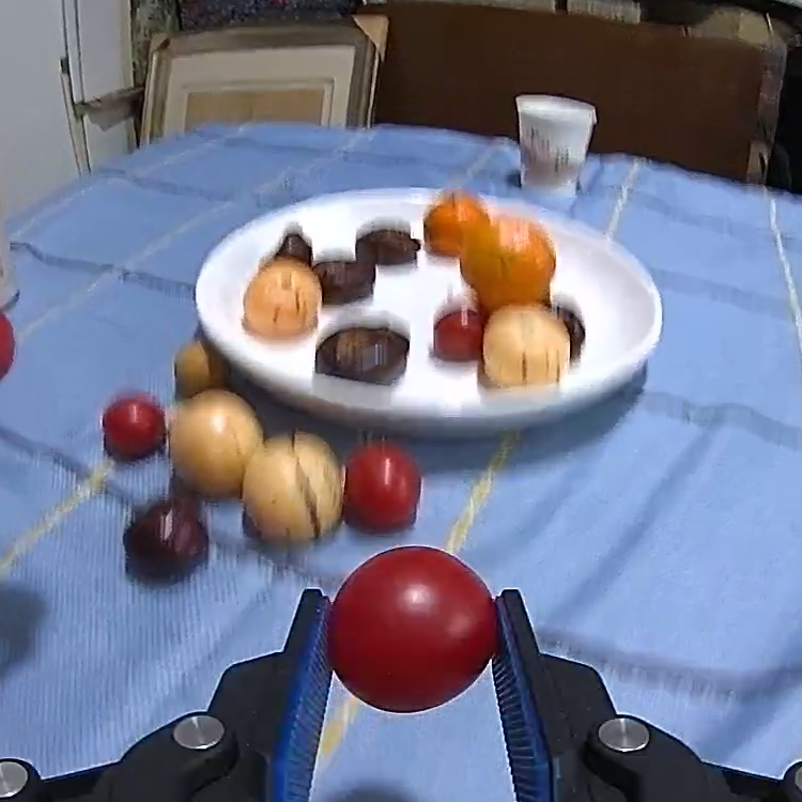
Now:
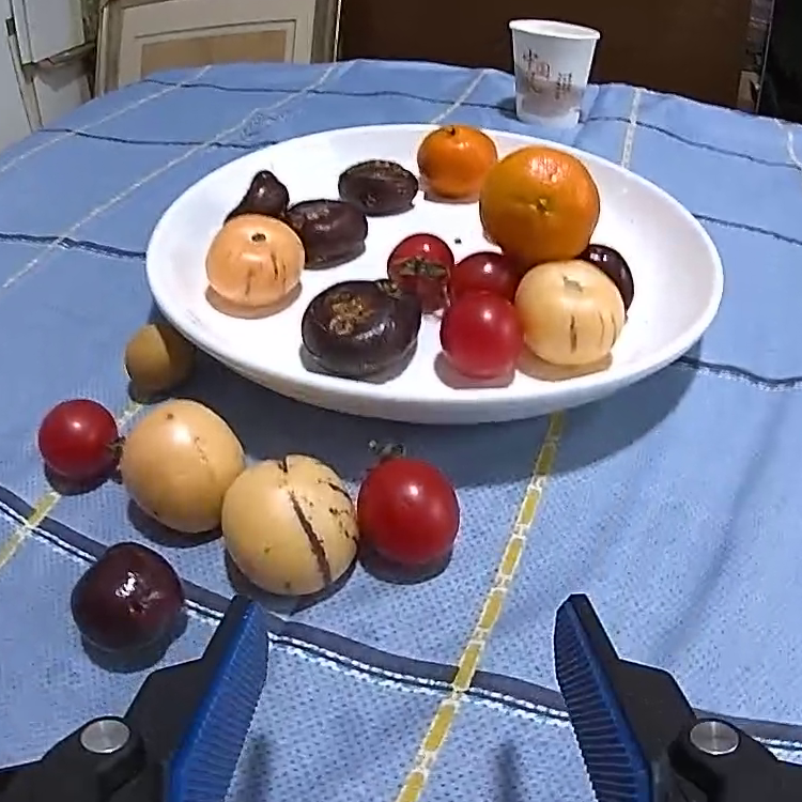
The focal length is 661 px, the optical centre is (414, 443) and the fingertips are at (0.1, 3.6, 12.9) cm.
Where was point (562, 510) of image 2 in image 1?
[507, 494]
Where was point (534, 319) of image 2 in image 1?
[494, 352]
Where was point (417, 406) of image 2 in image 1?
[401, 420]
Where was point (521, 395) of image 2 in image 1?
[483, 413]
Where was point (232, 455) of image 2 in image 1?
[255, 437]
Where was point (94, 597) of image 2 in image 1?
[139, 537]
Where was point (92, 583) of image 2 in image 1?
[138, 528]
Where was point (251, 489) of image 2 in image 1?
[267, 464]
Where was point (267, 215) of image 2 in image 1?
[295, 263]
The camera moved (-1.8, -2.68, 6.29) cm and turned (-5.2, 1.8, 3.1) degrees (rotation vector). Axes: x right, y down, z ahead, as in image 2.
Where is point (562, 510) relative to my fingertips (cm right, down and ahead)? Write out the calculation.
In image 1: (507, 494)
Lens distortion: small
With the camera's turn undone = (507, 494) rotated by (5.2, -1.8, -3.1) degrees = (487, 429)
Shift in y = 429 - 510 = -81 px
Pixels from centre = 429 - 443 = -14 px
Depth = (focal length × move down - pixels from centre × move ahead) / shift = (661 × (-2.68) - (-14) × 6.29) / (-81) = (-1771.48 - (-88.06)) / (-81) = -1683.42 / (-81) = 20.8 cm
Right of the camera = (x - centre x) × depth / focal length = (562 - 414) × 20.8 / 661 = 4.7 cm
Down from the camera = (y - centre y) × depth / focal length = (510 - 443) × 20.8 / 661 = 2.1 cm
From the fingertips = (right, down, depth) - fingertips = (4.7, 2.1, 20.8) - (0.1, 3.6, 12.9) = (4.6, -1.5, 7.9) cm
Between the fingers? no
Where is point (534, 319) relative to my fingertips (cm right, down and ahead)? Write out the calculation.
In image 1: (494, 352)
Lens distortion: small
With the camera's turn undone = (494, 352) rotated by (5.2, -1.8, -3.1) degrees = (467, 287)
Shift in x = 467 - 534 = -67 px
Pixels from centre = 467 - 414 = 53 px
Depth = (focal length × move right - pixels from centre × move ahead) / shift = (661 × (-1.8) - 53 × 6.29) / (-67) = (-1189.8 - 333.37) / (-67) = -1523.17 / (-67) = 22.7 cm
Right of the camera ≈ 4.2 cm
Down from the camera ≈ -4.4 cm
From the fingertips = (right, down, depth) - fingertips = (4.2, -4.4, 22.7) - (0.1, 3.6, 12.9) = (4.1, -8.0, 9.8) cm
Between the fingers? no
